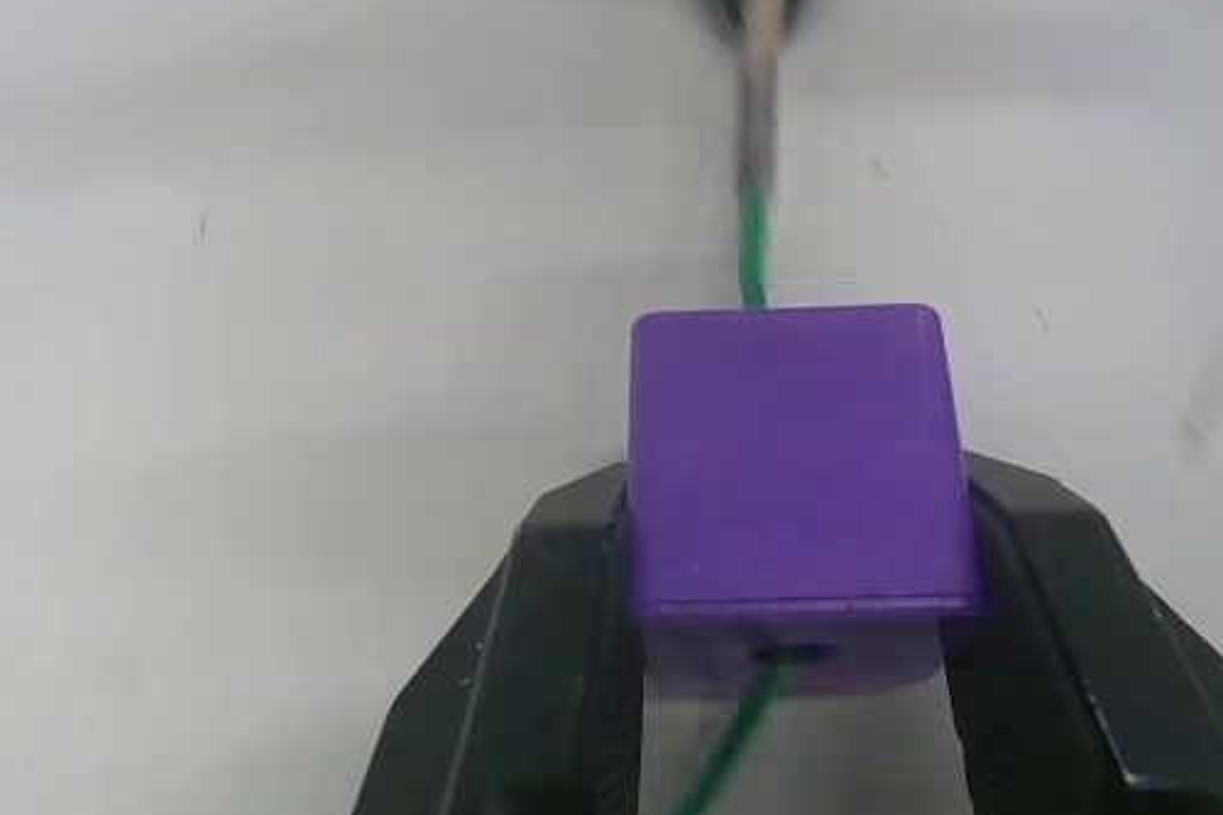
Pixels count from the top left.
Edge to edge, the small purple plastic cube @ x=793, y=463 spans 1.1in.
The camera is separated from the small purple plastic cube @ x=793, y=463 by 3.2in.
